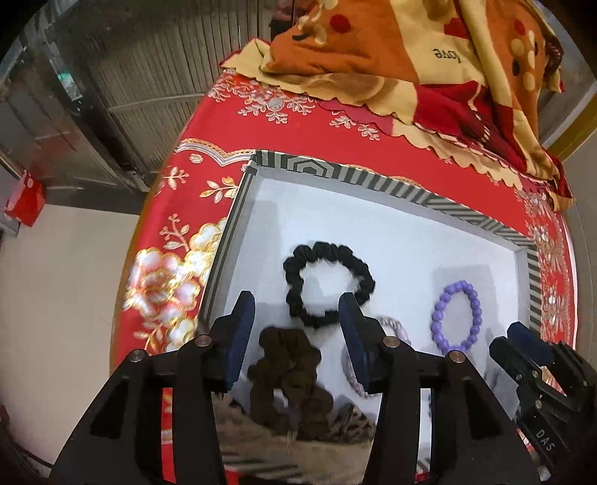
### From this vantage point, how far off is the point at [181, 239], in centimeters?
16.9 centimetres

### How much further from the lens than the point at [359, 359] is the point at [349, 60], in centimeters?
14.8 centimetres

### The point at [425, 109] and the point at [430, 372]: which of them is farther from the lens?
the point at [425, 109]

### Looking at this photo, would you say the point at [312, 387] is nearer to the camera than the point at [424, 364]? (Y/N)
N

